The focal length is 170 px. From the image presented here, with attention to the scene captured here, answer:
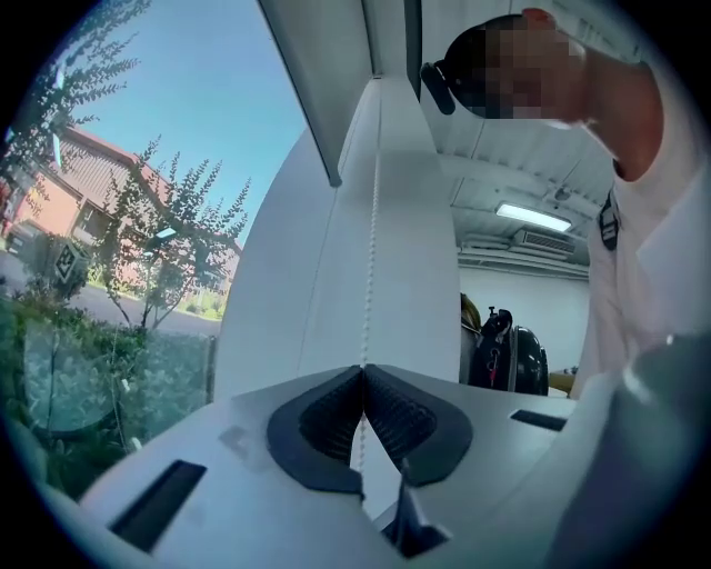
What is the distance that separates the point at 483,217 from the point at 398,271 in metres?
2.611

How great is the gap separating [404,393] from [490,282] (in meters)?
3.277

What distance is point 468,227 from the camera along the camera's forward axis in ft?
7.283

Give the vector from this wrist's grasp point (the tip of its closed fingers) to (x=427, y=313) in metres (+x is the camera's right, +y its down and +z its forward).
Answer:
(0.082, -0.016, 0.098)

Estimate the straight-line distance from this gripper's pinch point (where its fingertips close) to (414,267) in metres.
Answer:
0.158

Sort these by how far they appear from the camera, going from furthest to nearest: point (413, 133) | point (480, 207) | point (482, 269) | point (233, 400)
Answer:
point (482, 269)
point (480, 207)
point (413, 133)
point (233, 400)

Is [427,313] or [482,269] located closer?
[427,313]

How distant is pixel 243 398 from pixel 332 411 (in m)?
0.043

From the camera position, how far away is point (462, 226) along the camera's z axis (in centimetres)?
222.8

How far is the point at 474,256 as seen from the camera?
226.0cm

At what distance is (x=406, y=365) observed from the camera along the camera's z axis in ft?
0.631

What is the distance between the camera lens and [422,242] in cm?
23.6

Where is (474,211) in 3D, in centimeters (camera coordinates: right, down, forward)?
(159.4, -100.4, 191.2)

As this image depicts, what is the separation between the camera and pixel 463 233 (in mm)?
2378

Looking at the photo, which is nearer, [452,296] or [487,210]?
[452,296]

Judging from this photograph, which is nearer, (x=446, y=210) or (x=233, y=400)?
(x=233, y=400)

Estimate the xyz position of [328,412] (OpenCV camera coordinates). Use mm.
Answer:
(-14, 62, 69)

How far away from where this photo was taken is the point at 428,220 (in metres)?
0.244

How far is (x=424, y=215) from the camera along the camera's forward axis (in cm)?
24.7

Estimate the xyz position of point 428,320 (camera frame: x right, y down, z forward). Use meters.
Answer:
(0.091, 0.046, 0.205)

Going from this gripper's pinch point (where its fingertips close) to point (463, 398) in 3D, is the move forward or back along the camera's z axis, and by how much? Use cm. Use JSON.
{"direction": "back", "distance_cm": 5.2}

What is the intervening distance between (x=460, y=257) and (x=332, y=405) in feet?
9.274

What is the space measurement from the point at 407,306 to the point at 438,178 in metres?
0.250

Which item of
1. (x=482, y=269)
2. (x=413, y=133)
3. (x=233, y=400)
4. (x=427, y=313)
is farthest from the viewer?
(x=482, y=269)

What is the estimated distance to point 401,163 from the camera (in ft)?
0.945

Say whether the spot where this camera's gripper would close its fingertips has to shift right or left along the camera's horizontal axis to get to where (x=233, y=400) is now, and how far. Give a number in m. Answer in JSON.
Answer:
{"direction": "left", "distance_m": 0.064}

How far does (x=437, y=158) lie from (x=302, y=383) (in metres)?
0.429
